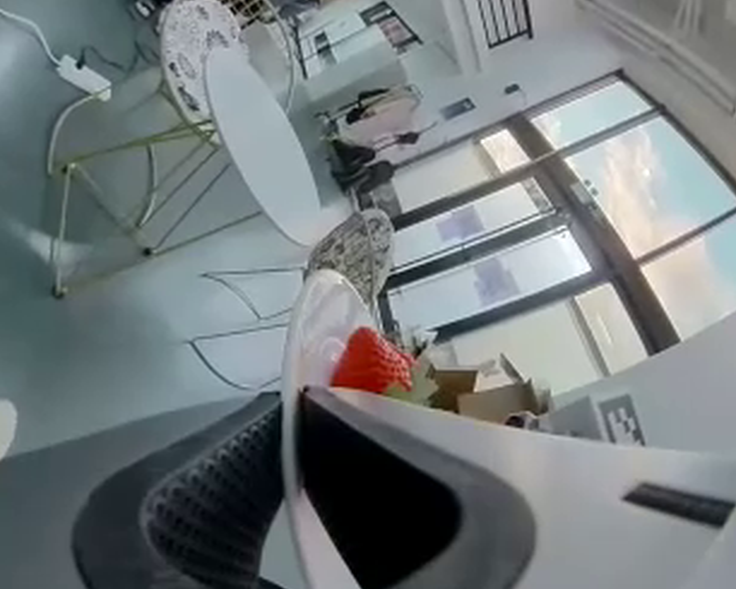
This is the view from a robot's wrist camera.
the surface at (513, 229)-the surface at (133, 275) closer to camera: surface at (133, 275)
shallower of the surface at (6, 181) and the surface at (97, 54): surface at (6, 181)
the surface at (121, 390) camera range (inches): 35.6
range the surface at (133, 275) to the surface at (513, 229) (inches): 167.4
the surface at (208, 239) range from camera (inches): 60.8
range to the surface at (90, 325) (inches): 33.2
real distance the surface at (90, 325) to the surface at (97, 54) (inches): 44.5
